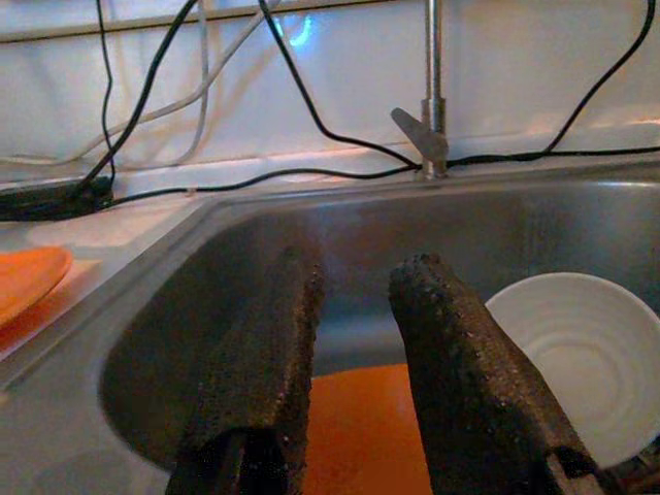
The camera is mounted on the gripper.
sensor-to-pixel (370, 27) distance (cm) = 48.0
est. distance the chrome tap at (432, 93) to pixel (576, 376) (cm) = 31.5
Euclidean pixel (21, 440)–pixel (471, 343) (cm) = 16.0
